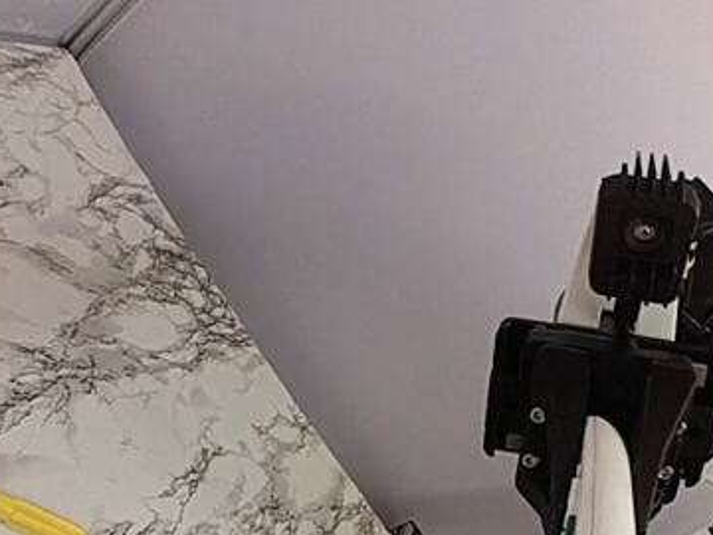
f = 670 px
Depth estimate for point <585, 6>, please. Approximately 61.7 cm.
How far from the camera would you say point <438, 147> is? 68.2 cm, roughly.
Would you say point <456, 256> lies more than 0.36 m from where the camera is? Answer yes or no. yes
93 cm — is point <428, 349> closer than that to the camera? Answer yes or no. yes
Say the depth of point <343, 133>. That's 71.0 cm.
